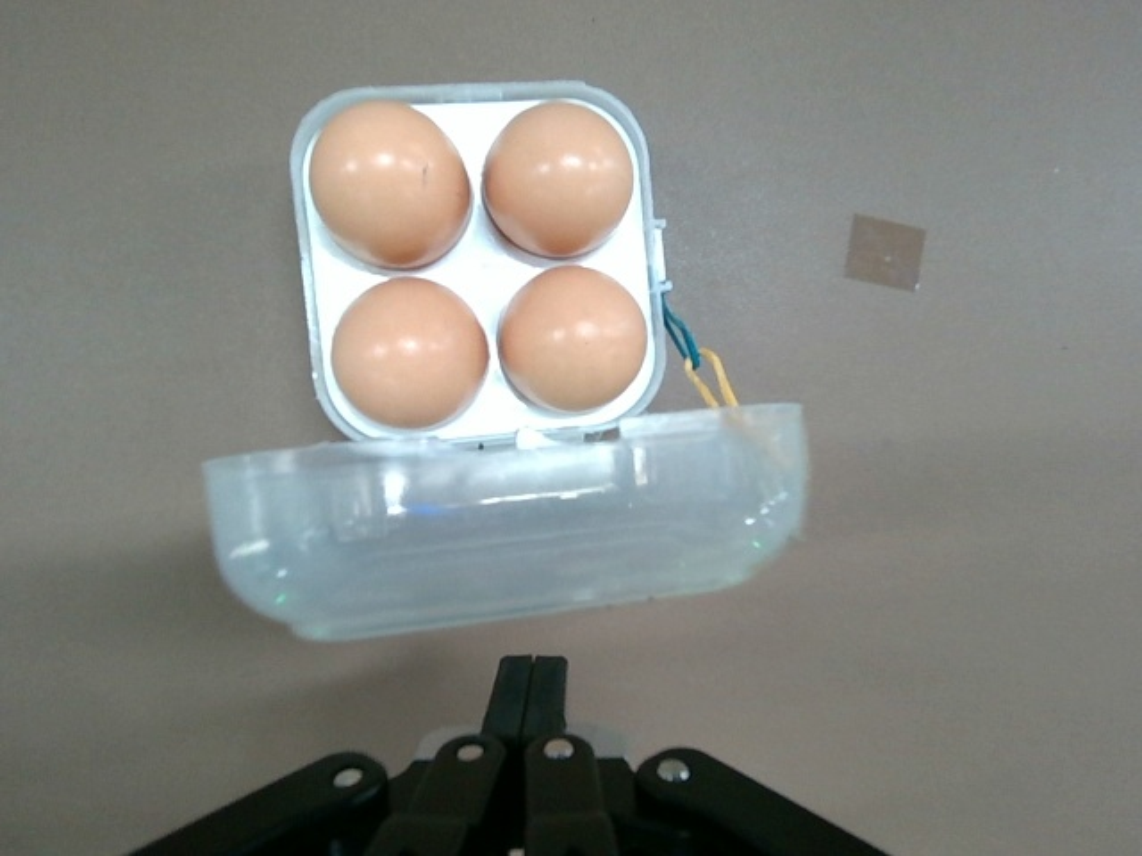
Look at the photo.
What is the distance between the camera and the light-brown egg at pixel 411,343? About 7.0in
Would the light-brown egg at pixel 411,343 go between two walls 2.4in apart? Return a boolean. True
